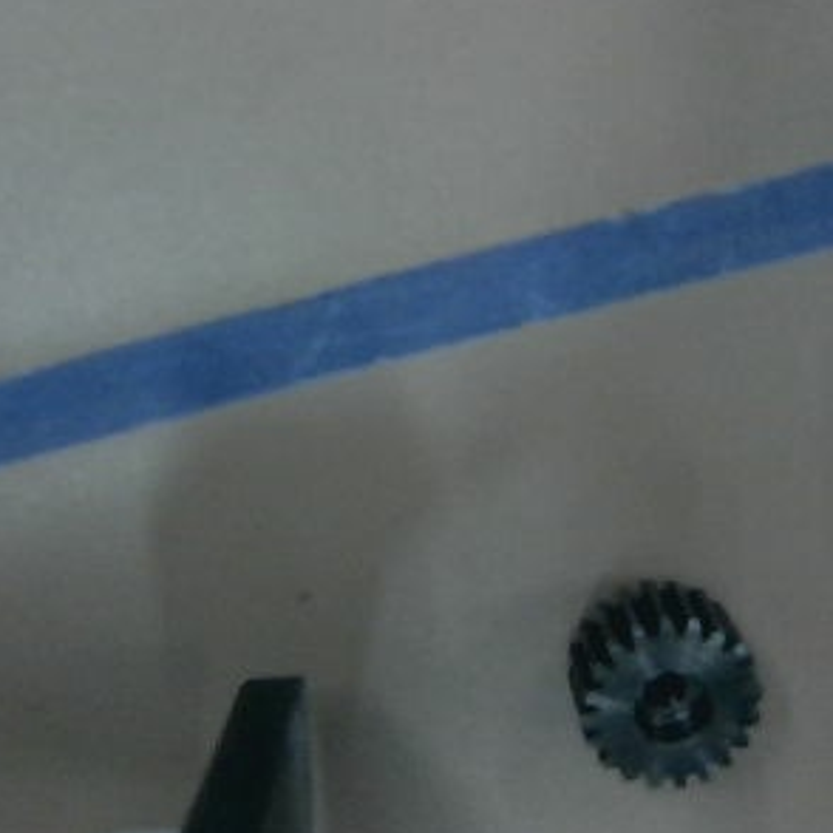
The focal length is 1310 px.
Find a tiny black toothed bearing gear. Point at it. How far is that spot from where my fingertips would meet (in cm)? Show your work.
Where the fingertips would meet: pixel (585, 734), depth ≈ 16.0 cm
Tiny black toothed bearing gear: pixel (661, 667), depth ≈ 15.5 cm
Forward = object depth − fingertip depth = 15.5 − 16.0 = -0.5 cm
Right of the fingertips ≈ 0.8 cm
Down from the fingertips ≈ -1.0 cm
Total distance = √(forward² + right² + down²) = √((-0.5)² + 0.8² + (-1.0)²) = 1.4 cm
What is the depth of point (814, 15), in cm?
14.9
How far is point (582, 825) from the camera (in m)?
0.166
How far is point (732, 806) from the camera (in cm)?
16.7
